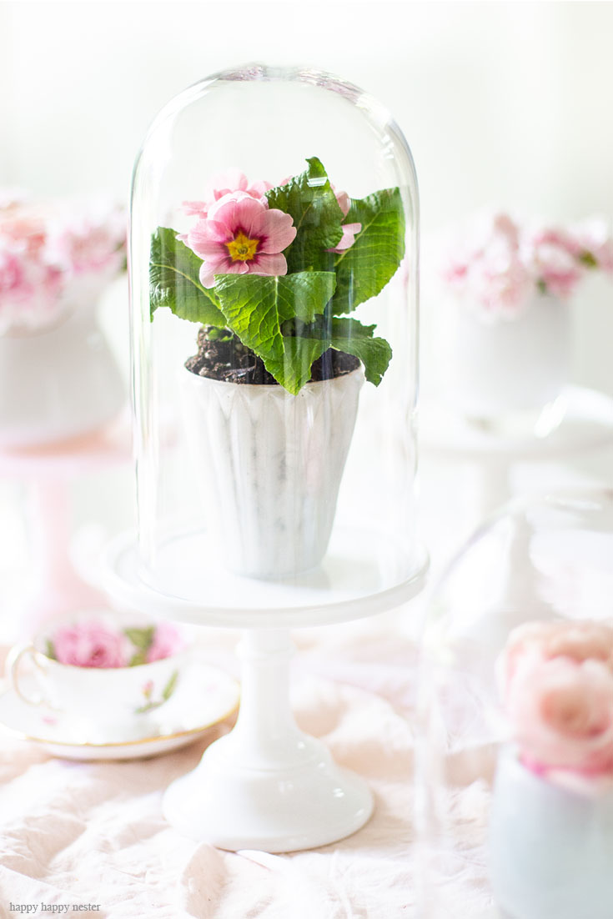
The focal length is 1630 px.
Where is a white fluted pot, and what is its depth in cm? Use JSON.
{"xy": [271, 466], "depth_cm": 85.9}
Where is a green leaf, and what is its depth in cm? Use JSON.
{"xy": [370, 249], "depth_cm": 87.6}
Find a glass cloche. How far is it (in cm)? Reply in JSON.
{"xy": [273, 350], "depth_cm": 84.0}
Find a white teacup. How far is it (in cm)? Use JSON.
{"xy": [91, 676], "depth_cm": 100.0}
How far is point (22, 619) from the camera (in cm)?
122.5
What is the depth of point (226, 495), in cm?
87.6
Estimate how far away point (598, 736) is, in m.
0.711
